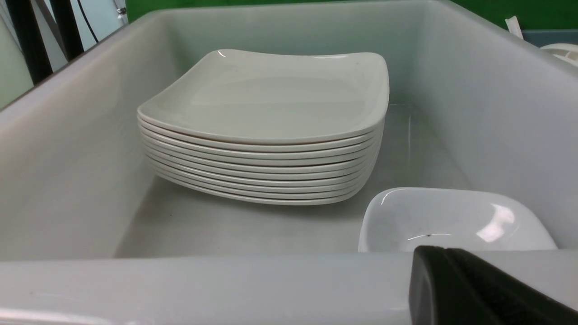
Prompt: Please tell me the depth of the spot at pixel (500, 45) as seen from the camera.
Response: 0.371 metres

Prompt: Find the depth of the spot at pixel (132, 134).
Response: 0.413 metres

Prompt: How far from the camera would you say the spot at pixel (241, 62) is?
Response: 0.535 metres

